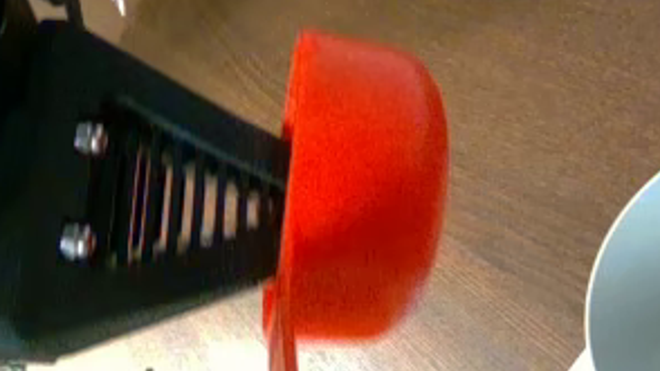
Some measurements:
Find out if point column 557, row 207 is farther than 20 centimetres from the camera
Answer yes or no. yes
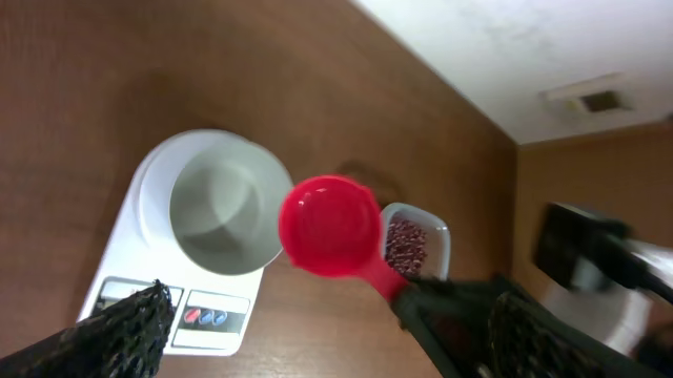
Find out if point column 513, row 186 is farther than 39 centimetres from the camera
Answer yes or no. yes
